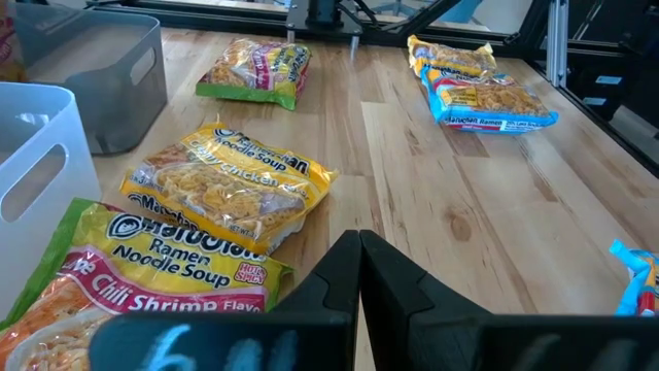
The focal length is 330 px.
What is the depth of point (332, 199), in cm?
28.8
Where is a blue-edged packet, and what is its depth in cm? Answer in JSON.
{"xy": [486, 104], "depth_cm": 37.4}
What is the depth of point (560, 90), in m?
0.512
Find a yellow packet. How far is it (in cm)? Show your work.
Location: (456, 63)
Edges: (409, 56), (495, 66)
Span in the image = √((495 − 409)² + (66 − 56)²) = 87 px
Physical span ≈ 12.3 cm
Depth = focal length × physical span / span in the image = 330 × 12.3 / 87 = 46.7 cm
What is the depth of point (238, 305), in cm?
17.6
